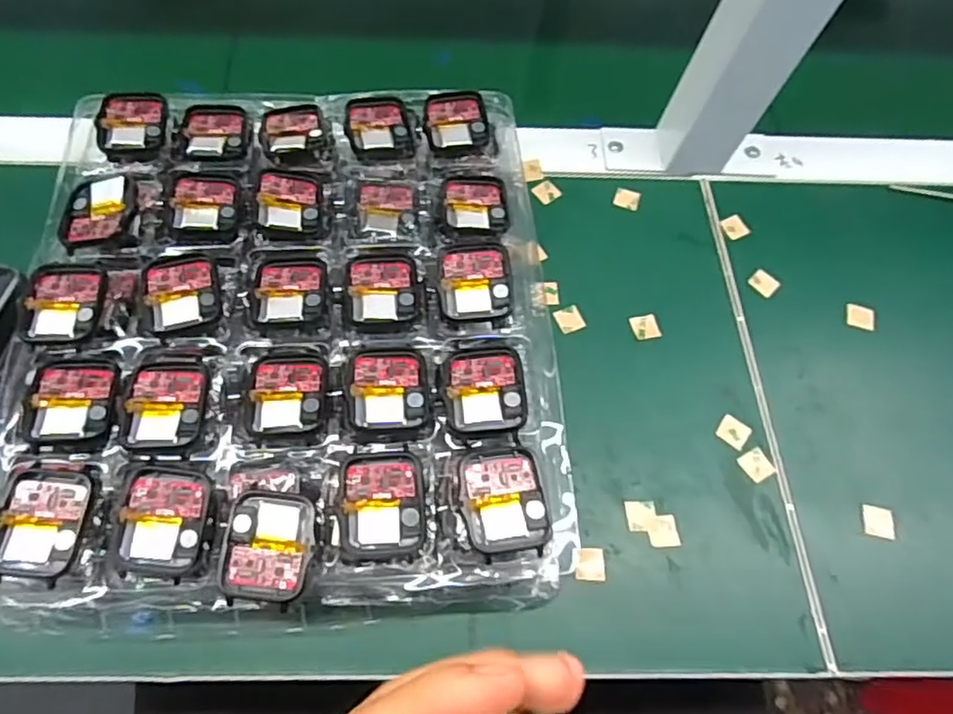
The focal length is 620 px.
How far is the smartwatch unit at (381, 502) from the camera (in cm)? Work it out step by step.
Opposite edges: (381, 456), (381, 560)
Real size ≈ 4.6 cm
Apparent size = 560 - 456 = 104 px
Distance = focal length * real size / apparent size = 620 * 4.6 / 104 = 27.4 cm
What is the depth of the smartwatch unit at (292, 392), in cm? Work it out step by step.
Opposite edges: (287, 358), (287, 433)
Real size ≈ 3.6 cm
Apparent size = 433 - 358 = 75 px
Distance = focal length * real size / apparent size = 620 * 3.6 / 75 = 29.8 cm
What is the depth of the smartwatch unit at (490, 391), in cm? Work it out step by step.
Opposite edges: (486, 350), (486, 432)
Real size ≈ 3.8 cm
Apparent size = 432 - 350 = 82 px
Distance = focal length * real size / apparent size = 620 * 3.8 / 82 = 28.7 cm
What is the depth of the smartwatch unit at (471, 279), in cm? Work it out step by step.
Opposite edges: (475, 246), (475, 320)
Real size ≈ 3.8 cm
Apparent size = 320 - 246 = 74 px
Distance = focal length * real size / apparent size = 620 * 3.8 / 74 = 31.8 cm
